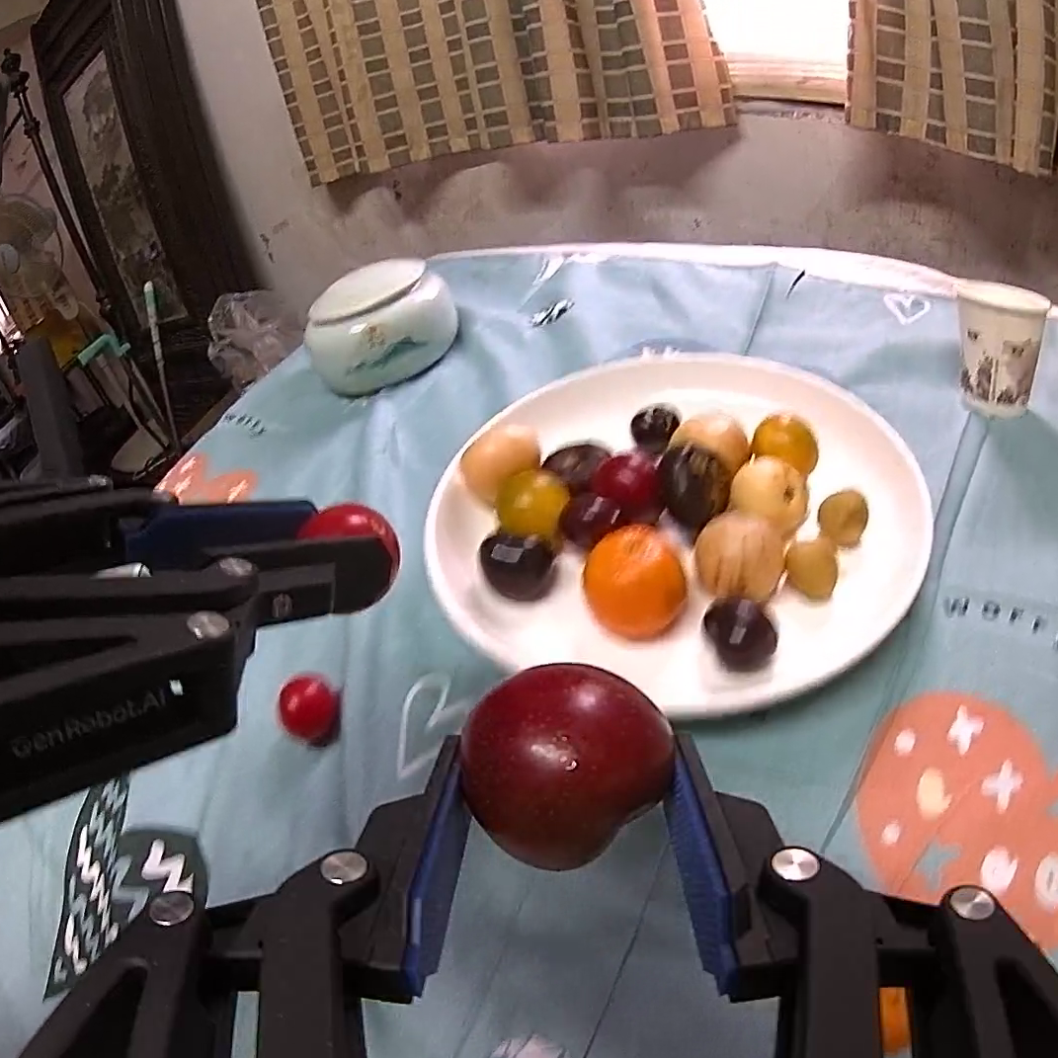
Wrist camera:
foreground pick, the orange at 637,588 vs the pale ceramic jar at 384,320	orange
distant one of the larger dark red plum at 566,753, the white plate	white plate
distance camera to the paper cup (centimeters)	28
width (the larger dark red plum at 566,753) (centimeters)	4
the orange at 637,588 - width (centimeters)	4
